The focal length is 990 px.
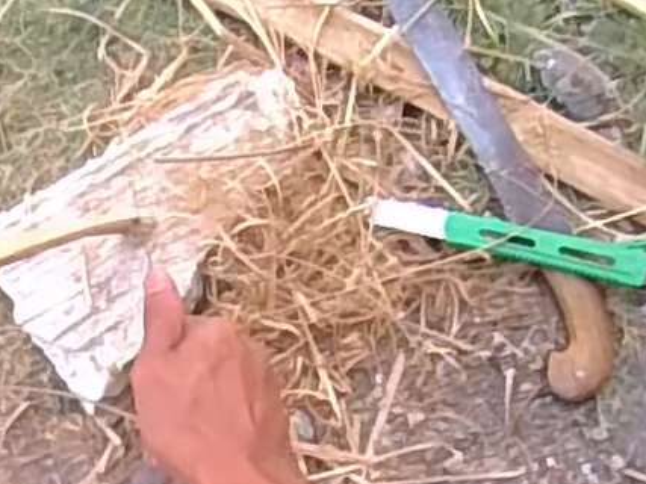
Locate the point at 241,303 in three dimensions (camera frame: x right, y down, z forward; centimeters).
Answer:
(-5.1, 3.8, 61.6)

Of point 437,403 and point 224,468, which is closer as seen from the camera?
point 224,468

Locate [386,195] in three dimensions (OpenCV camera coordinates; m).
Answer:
(0.041, -0.030, 0.649)

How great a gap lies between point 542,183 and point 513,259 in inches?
2.18

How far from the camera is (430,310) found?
650 mm

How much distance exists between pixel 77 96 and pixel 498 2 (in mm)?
297

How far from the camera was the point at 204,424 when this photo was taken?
0.461 metres

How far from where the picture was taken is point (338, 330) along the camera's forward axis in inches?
25.02

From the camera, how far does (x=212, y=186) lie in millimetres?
601

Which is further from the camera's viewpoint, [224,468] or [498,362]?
[498,362]

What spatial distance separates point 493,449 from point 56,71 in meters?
0.387

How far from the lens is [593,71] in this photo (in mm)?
660

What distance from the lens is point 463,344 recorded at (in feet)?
2.122

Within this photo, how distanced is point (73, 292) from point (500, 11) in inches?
13.60

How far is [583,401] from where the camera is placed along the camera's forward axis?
2.062 ft

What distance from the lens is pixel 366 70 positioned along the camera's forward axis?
66.4 centimetres

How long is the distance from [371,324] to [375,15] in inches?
8.80

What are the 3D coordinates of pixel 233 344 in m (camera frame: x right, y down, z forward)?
(-0.045, 0.052, 0.502)

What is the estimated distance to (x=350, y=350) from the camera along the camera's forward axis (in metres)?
0.638

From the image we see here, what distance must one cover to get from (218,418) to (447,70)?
311 mm
